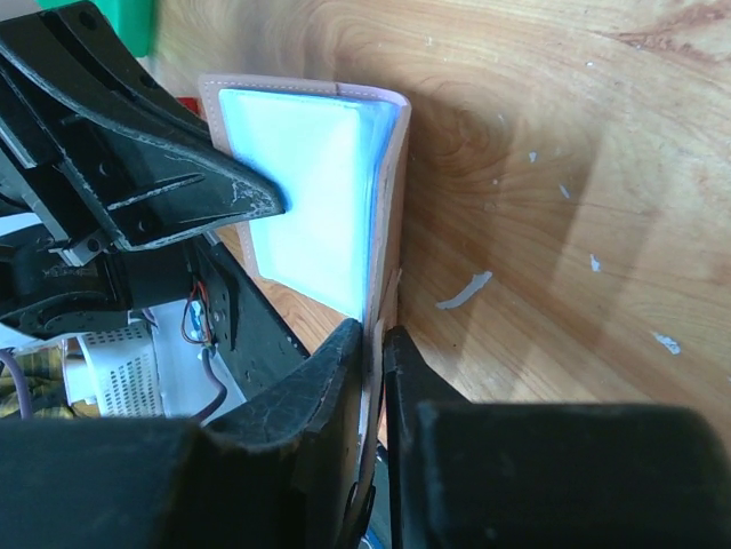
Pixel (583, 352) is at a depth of 13.7 cm.
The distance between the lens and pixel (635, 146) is 11.2 cm.
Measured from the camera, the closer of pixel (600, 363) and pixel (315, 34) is pixel (600, 363).
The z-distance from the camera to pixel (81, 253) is 22.6 cm.
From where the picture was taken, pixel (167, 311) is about 68.3 cm away.
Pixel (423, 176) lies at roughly 17.9 cm from the camera.
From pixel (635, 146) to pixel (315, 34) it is 15.7 cm.
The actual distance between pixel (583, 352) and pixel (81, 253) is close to 21.1 cm.
